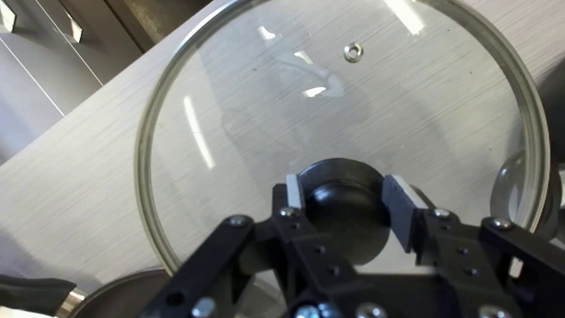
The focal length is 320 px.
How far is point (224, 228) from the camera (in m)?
0.114
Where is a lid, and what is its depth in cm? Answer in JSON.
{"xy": [385, 83], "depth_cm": 32.2}
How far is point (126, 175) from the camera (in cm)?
35.6
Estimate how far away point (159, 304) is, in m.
0.082
